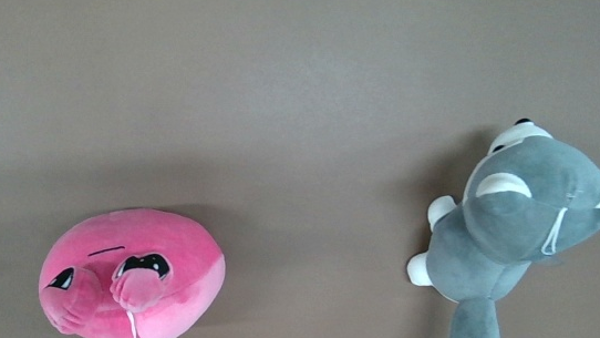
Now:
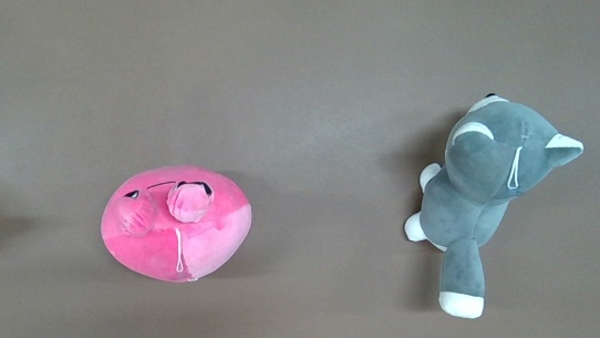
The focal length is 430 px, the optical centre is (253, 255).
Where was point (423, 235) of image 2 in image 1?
[429, 281]
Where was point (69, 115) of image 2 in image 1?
out of view
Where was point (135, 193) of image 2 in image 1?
[69, 276]
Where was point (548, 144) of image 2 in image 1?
[599, 204]
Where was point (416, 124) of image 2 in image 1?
[426, 146]
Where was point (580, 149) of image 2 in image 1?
out of view
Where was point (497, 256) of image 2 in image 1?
[511, 297]
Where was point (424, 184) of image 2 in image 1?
[433, 221]
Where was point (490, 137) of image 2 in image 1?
[528, 196]
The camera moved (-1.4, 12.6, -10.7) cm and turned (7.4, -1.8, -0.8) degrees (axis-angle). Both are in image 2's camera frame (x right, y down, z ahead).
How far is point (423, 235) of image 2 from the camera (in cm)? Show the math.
Match in image 1: (429, 281)
Lens distortion: small
Corrected for the turn = (429, 281) rotated by (-7.4, 1.8, 0.8) degrees = (447, 341)
Disparity in y = 341 - 235 = 106 px
Pixels from centre = 341 - 255 = 86 px
Depth = (focal length * move down - pixels from centre * move ahead) / disparity = (430 * 12.6 - 86 * (-10.7)) / 106 = (5418 - (-920.2)) / 106 = 6338.2 / 106 = 59.8 cm
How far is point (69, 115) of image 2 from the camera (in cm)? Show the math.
Match in image 1: out of view, so can't triangulate
Depth by eye: about 60.8 cm
